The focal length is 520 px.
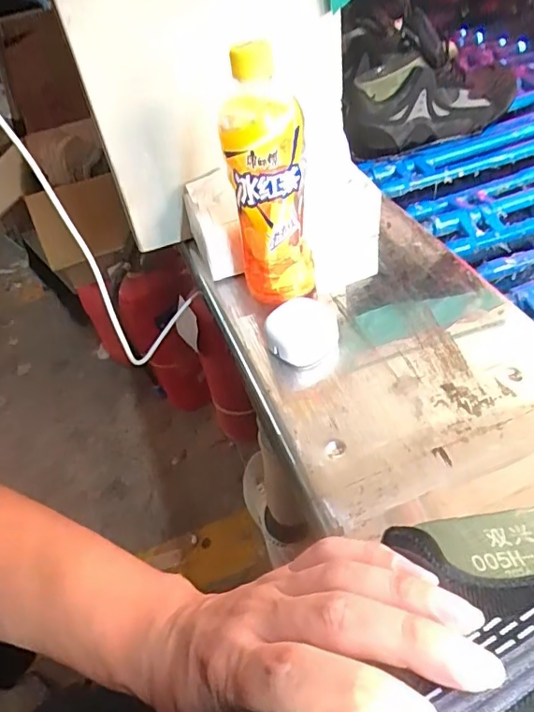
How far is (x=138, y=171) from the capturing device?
2.194 ft

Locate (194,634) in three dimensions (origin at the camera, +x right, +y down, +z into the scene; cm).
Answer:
(-3.4, 13.2, 24.7)

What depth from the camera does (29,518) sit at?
34.9cm

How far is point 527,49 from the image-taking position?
0.997 metres

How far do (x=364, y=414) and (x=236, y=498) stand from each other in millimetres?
938

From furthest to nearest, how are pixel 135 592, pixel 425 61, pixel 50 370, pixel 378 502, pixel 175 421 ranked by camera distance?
pixel 50 370 → pixel 175 421 → pixel 425 61 → pixel 378 502 → pixel 135 592

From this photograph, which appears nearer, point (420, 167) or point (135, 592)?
point (135, 592)

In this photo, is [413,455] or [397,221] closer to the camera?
[413,455]

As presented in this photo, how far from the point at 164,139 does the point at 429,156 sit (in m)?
0.365

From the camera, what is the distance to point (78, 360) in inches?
66.38

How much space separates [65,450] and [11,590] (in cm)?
127.8

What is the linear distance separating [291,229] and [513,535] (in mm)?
276

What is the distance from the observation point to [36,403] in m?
1.655

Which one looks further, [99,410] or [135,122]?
[99,410]

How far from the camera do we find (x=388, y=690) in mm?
169

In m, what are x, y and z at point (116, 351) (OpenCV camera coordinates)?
(-0.493, -0.015, 1.713)

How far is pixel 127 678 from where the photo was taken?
0.894ft

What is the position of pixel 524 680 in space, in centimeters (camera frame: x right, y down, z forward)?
(9.0, 11.4, 18.4)

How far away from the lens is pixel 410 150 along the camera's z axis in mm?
725

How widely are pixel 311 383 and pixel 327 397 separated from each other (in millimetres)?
31

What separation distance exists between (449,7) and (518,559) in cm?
124.1

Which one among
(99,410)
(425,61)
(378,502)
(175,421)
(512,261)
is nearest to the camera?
(378,502)

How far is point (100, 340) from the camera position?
1.706m
